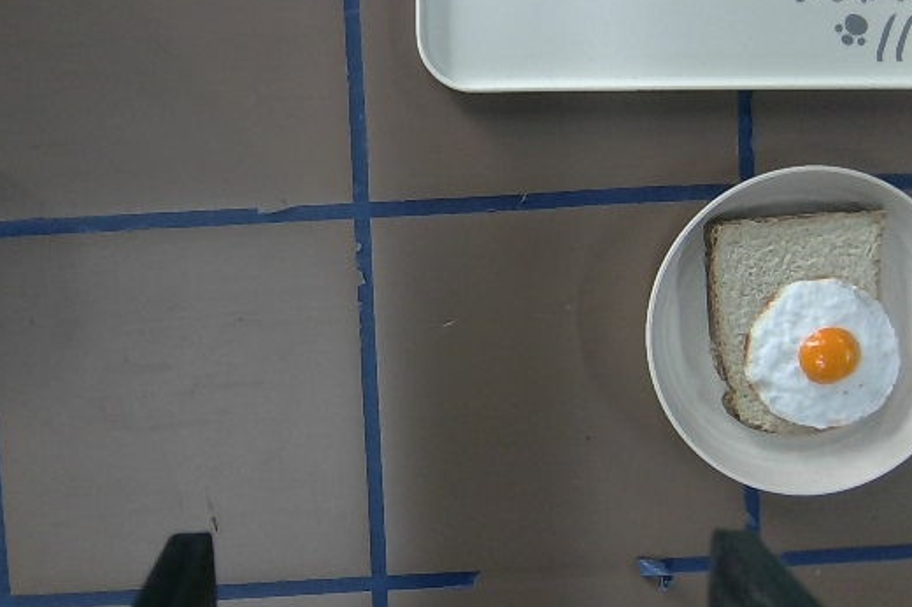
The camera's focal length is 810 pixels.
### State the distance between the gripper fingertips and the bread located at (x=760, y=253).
About 39.2 centimeters.

